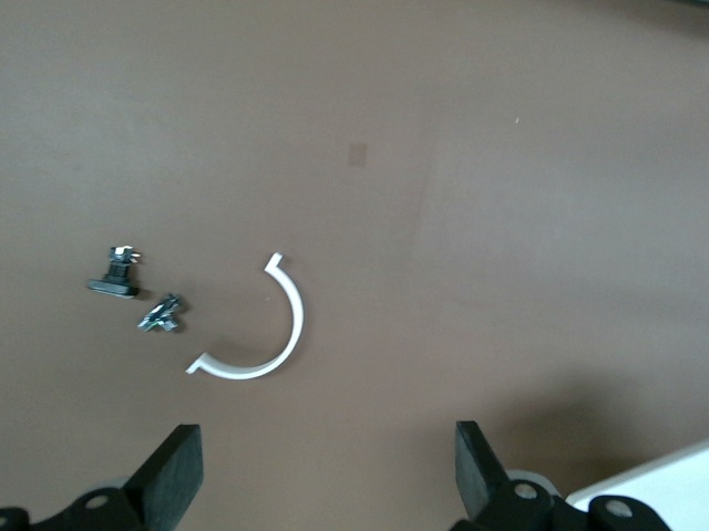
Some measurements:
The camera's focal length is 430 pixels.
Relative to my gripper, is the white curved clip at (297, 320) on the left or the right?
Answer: In this image, the white curved clip at (297, 320) sits on the gripper's left.
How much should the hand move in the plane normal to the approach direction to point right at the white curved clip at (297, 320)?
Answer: The alignment correction needed for the white curved clip at (297, 320) in gripper coordinates is 7.0 centimetres left and 3.9 centimetres down.
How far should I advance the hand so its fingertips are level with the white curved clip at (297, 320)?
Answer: Along where the gripper points, the separation between its tips and the white curved clip at (297, 320) is 39.9 centimetres.
